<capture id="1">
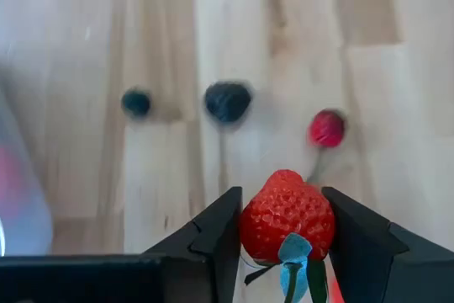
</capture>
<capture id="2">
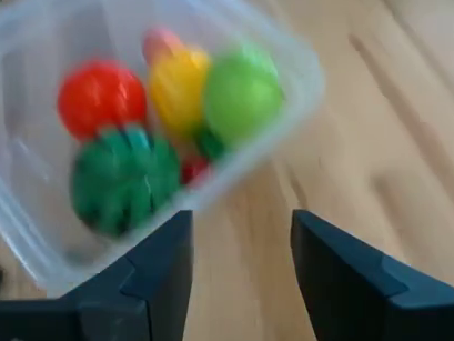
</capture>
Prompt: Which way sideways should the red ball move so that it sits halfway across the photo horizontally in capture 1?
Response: Left.

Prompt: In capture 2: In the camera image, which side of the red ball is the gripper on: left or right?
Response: Right.

